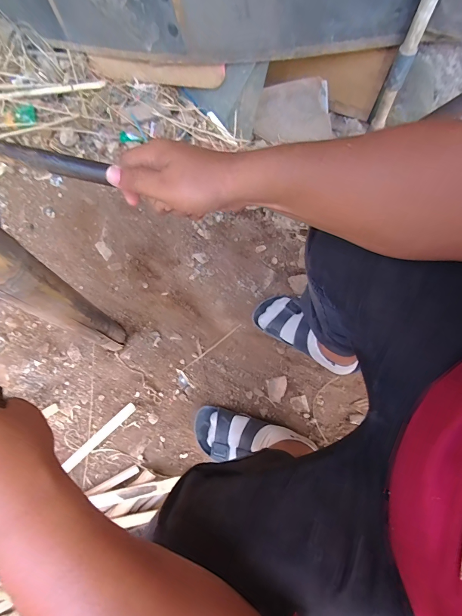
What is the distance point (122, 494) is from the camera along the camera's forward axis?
0.641 metres

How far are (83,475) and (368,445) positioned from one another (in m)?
0.641

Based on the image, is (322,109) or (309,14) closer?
(309,14)

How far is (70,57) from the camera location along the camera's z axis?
950mm

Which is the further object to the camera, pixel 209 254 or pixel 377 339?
pixel 209 254

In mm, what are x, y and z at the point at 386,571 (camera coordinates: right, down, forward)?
(148, 252, 294)

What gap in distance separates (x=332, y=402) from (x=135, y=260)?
0.605m

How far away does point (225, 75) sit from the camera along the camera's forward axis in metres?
0.774

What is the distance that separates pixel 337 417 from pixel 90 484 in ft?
1.872

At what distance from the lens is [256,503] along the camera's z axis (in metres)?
0.320

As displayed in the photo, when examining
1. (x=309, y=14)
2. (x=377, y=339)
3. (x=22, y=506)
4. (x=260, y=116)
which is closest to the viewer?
(x=22, y=506)

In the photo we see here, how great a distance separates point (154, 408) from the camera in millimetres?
735

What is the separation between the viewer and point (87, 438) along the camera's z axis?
721 mm

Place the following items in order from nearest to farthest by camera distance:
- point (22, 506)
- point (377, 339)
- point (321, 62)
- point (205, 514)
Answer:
point (22, 506), point (205, 514), point (377, 339), point (321, 62)

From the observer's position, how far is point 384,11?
0.627 m

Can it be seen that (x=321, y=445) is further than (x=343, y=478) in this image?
Yes

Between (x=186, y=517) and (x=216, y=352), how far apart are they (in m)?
0.455

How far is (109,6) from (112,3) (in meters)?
0.012

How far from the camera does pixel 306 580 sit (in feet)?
0.903

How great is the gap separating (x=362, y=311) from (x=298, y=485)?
20.7 centimetres

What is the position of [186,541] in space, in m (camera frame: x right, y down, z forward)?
(-0.041, 0.220, 0.291)

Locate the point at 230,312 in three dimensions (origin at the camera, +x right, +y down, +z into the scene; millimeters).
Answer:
(0, 11, 780)

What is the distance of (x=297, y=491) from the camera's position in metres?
0.329
